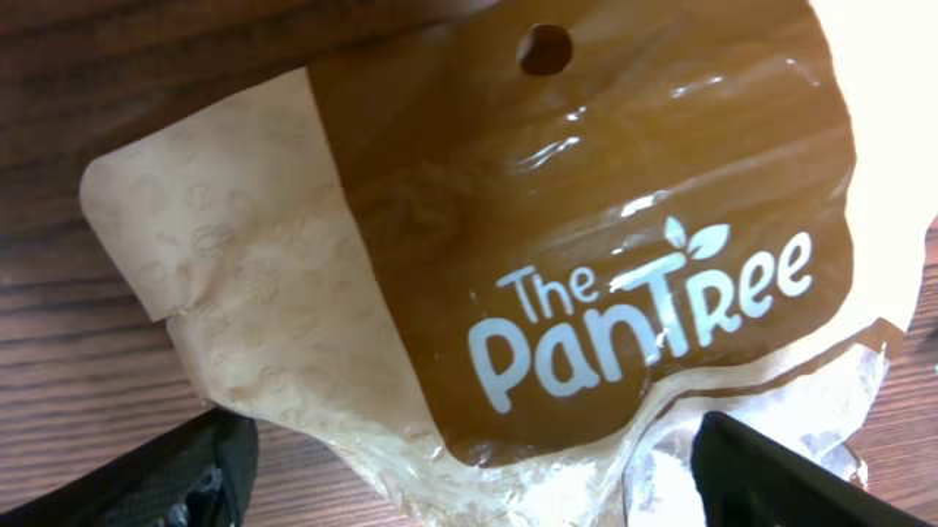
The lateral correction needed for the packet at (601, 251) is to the right.
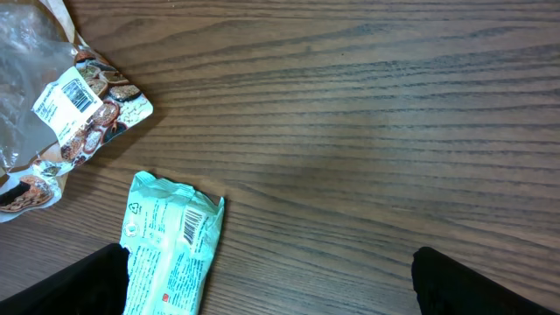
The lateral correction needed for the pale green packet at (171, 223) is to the left.
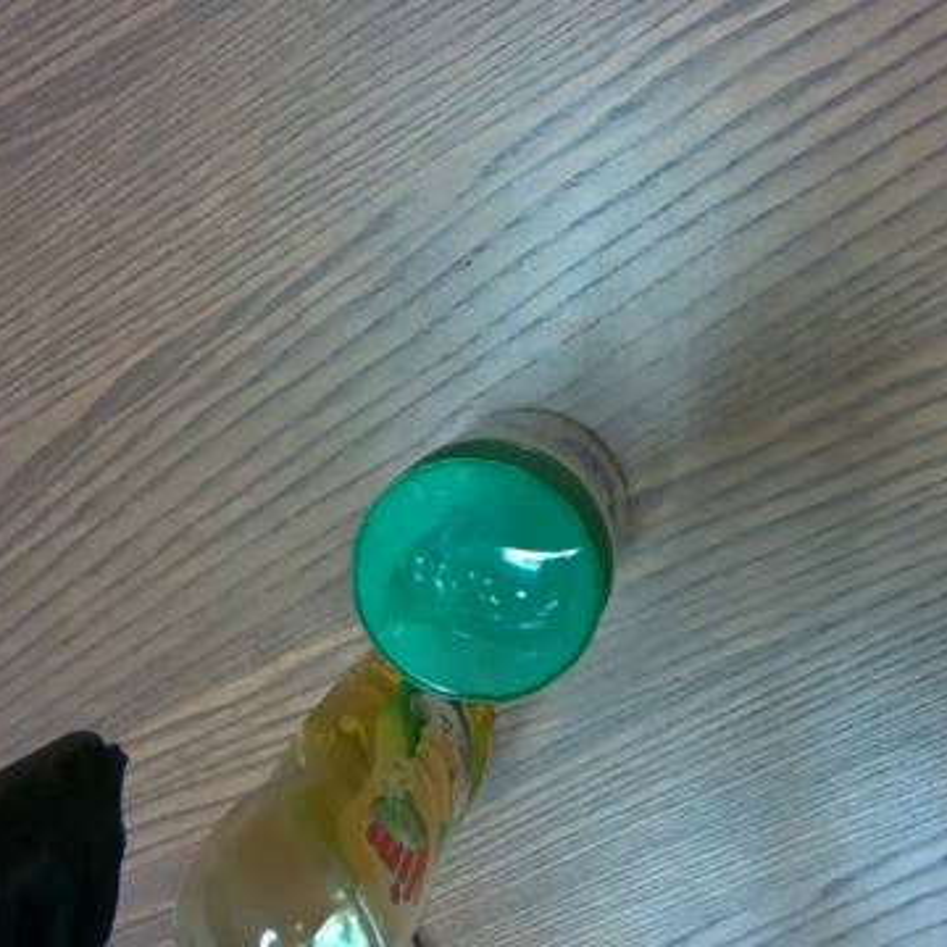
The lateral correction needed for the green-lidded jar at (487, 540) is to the left.
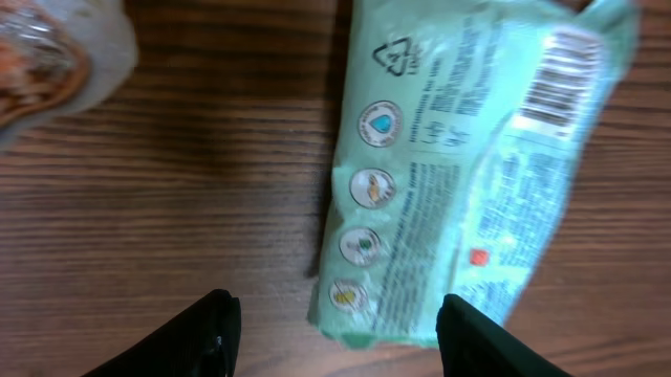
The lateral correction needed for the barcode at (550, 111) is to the right.
